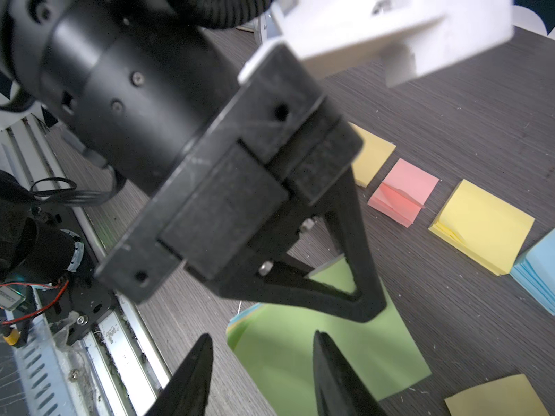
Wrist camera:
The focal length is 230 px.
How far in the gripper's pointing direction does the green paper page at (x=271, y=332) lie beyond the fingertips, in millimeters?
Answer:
11 mm.
